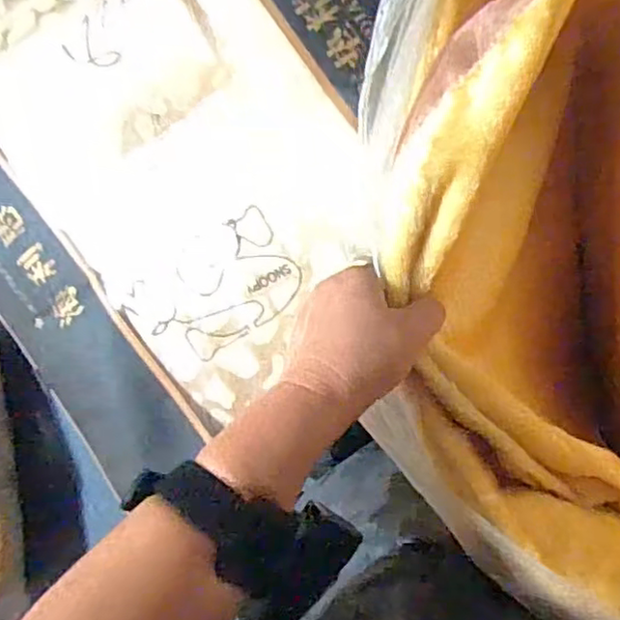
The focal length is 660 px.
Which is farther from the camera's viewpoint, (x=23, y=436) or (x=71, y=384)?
(x=23, y=436)

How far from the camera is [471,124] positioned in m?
0.333

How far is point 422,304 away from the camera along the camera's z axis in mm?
357

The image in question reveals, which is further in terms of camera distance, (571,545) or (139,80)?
(139,80)

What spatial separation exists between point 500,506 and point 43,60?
0.613 m

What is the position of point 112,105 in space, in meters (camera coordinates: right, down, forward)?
(-0.183, -0.196, 0.686)

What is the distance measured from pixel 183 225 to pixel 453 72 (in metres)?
0.382

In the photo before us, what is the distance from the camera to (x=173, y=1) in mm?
660

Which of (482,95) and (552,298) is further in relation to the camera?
(552,298)

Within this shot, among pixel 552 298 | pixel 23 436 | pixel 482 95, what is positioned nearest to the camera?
pixel 482 95

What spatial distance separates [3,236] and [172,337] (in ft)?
0.659

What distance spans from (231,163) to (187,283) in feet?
0.408

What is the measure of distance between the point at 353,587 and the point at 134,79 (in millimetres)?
526

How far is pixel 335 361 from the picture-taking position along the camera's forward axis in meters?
0.321

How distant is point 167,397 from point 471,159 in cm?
45.1

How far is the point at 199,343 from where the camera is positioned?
678 millimetres

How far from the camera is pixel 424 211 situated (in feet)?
1.134

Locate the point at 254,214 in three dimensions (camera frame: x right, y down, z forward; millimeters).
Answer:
(-47, -89, 652)

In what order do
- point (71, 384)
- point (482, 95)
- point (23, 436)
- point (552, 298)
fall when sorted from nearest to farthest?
point (482, 95), point (552, 298), point (71, 384), point (23, 436)

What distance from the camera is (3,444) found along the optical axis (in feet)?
3.948

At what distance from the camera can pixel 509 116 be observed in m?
0.333

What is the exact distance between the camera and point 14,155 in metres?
0.709

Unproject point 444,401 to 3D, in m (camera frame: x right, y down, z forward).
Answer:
(0.077, 0.051, 0.357)
